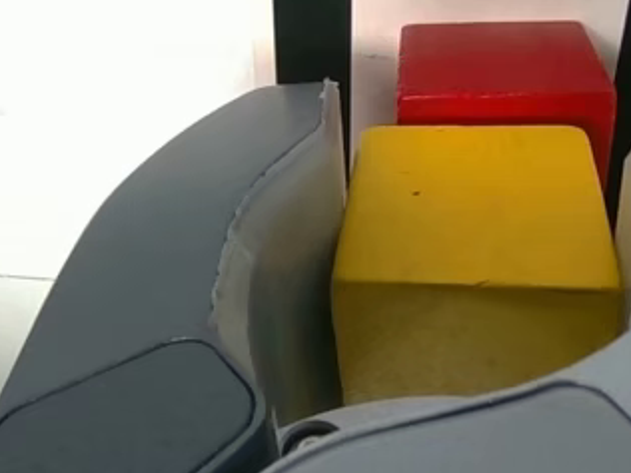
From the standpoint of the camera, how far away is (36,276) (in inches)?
9.17

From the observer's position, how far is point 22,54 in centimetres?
19.1

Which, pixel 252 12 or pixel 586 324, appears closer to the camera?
pixel 586 324

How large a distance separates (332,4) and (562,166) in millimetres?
73

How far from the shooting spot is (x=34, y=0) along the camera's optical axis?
0.598ft

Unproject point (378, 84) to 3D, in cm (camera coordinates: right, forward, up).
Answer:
(1.5, 18.4, 3.6)

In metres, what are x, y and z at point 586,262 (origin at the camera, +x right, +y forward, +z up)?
(0.038, 0.108, -0.003)

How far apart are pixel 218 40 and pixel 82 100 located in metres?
0.04

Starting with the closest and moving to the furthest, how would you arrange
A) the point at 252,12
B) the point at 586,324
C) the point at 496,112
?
the point at 586,324 < the point at 496,112 < the point at 252,12

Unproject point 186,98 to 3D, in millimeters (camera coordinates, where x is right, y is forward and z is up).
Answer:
(-32, 193, 34)

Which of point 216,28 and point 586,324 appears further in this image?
point 216,28

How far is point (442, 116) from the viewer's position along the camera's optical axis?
14.3cm

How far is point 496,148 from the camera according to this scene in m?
0.13

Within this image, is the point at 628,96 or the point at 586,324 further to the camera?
the point at 628,96

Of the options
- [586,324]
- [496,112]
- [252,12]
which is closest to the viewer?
[586,324]

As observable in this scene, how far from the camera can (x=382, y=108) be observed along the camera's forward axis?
18.8cm

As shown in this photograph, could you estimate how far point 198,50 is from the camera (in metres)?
0.18

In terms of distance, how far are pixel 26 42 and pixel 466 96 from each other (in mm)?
112

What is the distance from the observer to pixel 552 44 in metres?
0.16

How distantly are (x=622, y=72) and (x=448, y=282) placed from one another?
0.10 metres

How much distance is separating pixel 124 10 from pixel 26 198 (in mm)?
65

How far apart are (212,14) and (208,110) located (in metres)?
0.03

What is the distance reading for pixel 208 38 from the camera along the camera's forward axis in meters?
0.18
